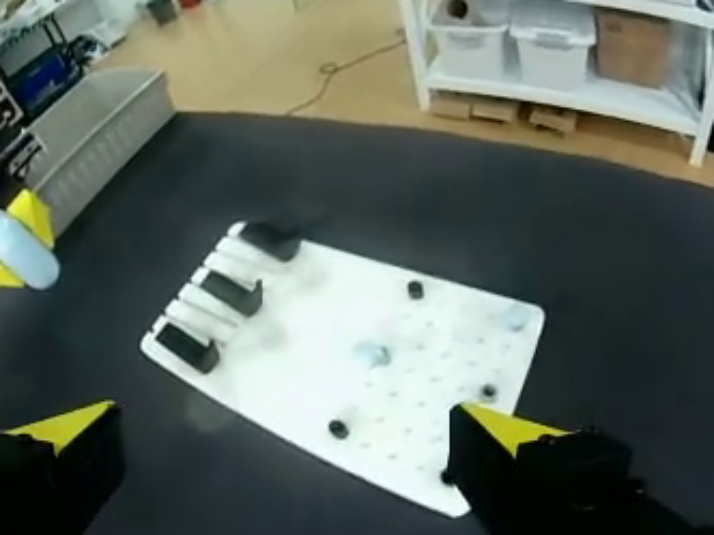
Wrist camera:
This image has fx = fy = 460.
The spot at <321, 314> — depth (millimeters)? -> approx. 353 mm
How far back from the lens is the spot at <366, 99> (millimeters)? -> approx. 1939 mm
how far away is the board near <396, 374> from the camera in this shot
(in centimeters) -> approx. 31 cm
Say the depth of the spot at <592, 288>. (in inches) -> approx. 13 in
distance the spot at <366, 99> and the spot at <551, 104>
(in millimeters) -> approx. 813 mm
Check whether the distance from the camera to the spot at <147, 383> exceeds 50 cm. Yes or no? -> no
